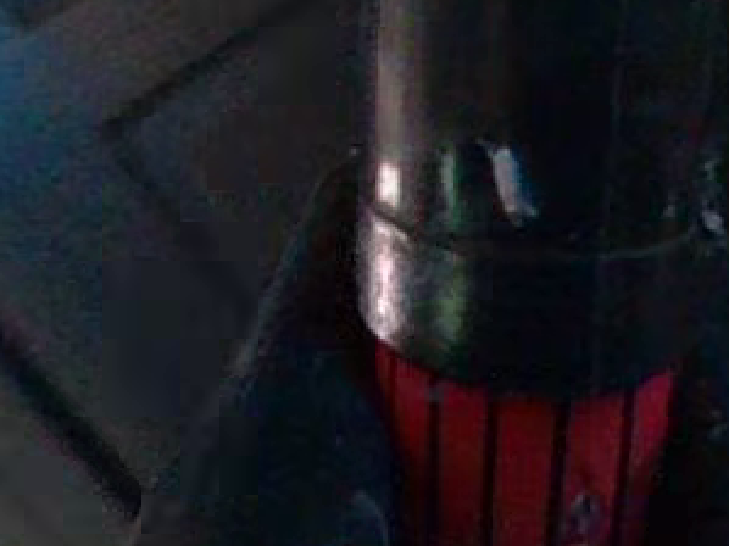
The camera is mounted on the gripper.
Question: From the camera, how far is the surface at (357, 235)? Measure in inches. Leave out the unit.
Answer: 2.7

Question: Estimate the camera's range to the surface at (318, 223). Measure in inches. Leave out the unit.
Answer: 3.0

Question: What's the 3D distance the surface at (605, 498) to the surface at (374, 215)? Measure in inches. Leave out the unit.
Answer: 0.9

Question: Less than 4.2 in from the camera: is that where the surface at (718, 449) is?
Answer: yes

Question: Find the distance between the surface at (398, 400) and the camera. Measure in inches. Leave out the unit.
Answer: 2.5

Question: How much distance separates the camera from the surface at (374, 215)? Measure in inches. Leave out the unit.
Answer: 2.5

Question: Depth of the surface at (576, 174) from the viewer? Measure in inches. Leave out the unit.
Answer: 2.2

